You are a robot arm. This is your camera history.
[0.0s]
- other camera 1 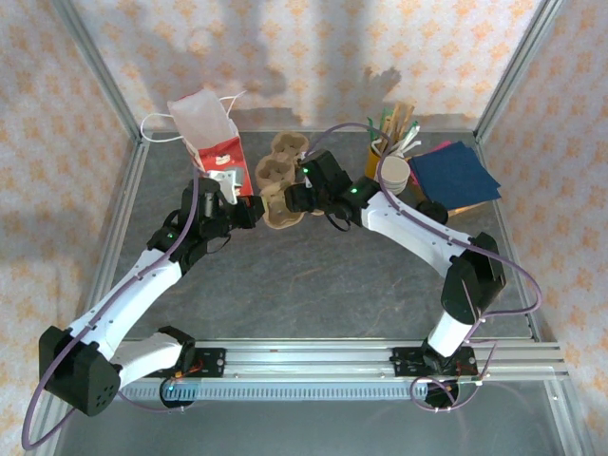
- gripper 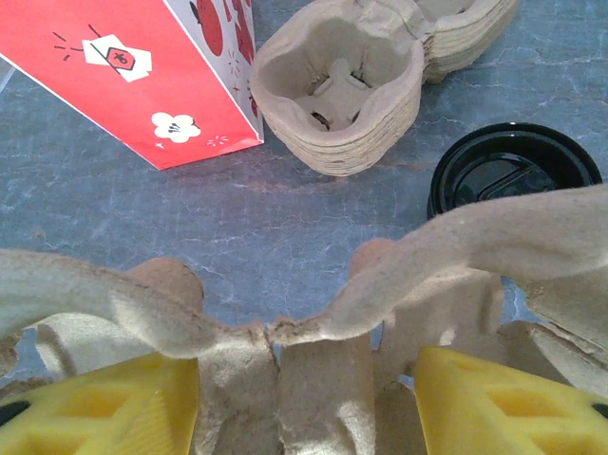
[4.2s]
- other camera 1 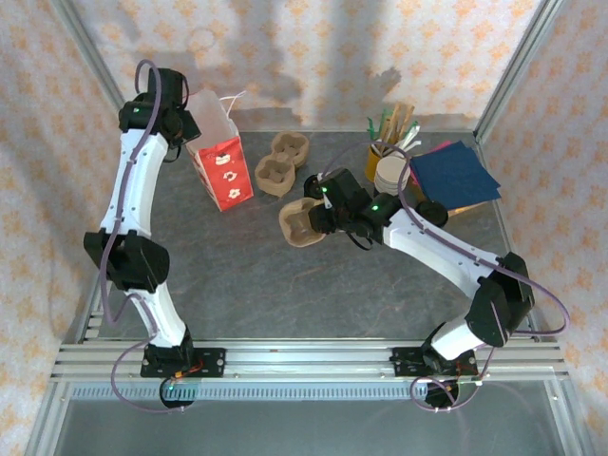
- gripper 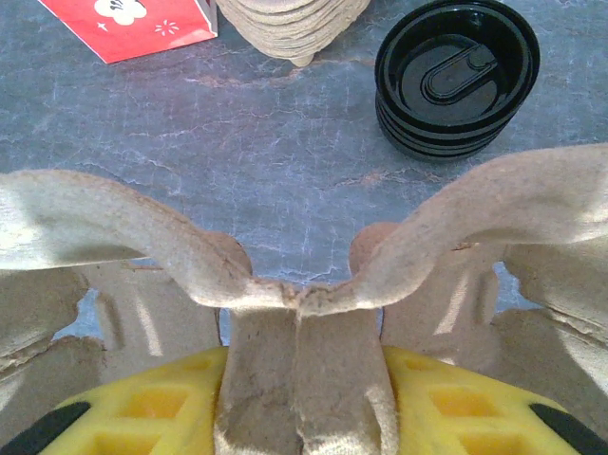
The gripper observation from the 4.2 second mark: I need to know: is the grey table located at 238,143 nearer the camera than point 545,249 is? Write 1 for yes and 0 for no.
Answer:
0
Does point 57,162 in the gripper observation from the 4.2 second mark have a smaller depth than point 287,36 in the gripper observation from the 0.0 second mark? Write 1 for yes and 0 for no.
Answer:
0
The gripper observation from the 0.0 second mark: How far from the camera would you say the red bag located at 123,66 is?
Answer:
22.8 cm
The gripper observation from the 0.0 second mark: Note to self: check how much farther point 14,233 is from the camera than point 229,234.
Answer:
5.8 cm
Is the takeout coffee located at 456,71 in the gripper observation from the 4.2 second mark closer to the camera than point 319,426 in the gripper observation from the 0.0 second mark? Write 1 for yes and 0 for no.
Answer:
0
